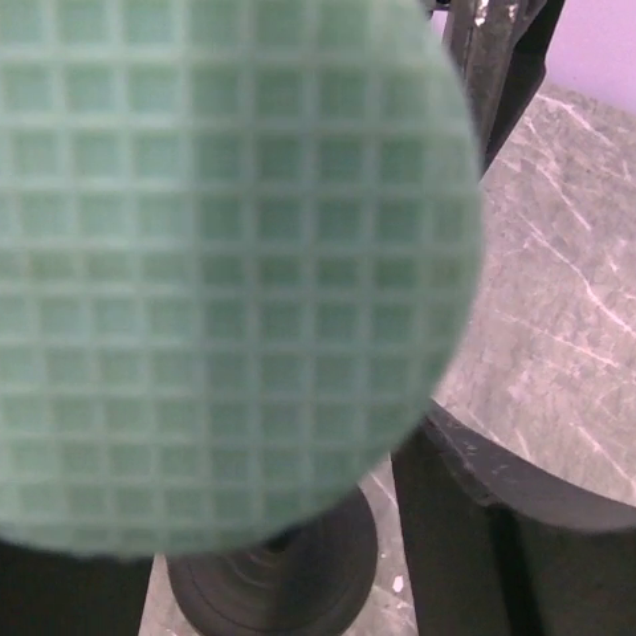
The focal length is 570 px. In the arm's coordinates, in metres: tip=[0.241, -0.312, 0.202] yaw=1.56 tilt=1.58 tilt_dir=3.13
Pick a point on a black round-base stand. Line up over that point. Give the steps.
Black round-base stand: at (286, 588)
Going straight down, the gripper lands at: (281, 577)
Offset right in the picture ≈ 0.003 m
Offset up in the picture ≈ -0.006 m
Picture right, in the arm's axes = (cos(yaw), sin(yaw)) = (cos(1.56), sin(1.56)) = (0.011, 1.000)
Picture up, in the arm's axes = (-sin(yaw), cos(yaw)) = (-1.000, 0.011)
Move = offset right · picture right + offset up · picture up = 0.003 · (0.011, 1.000) + (-0.006) · (-1.000, 0.011) = (0.006, 0.003) m
New position = tip + move = (0.241, -0.312) + (0.006, 0.003) = (0.247, -0.309) m
Distance to move = √(0.006² + 0.003²) = 0.007 m
Lined up before moving (within 0.02 m)? 0.007 < 0.02, so yes
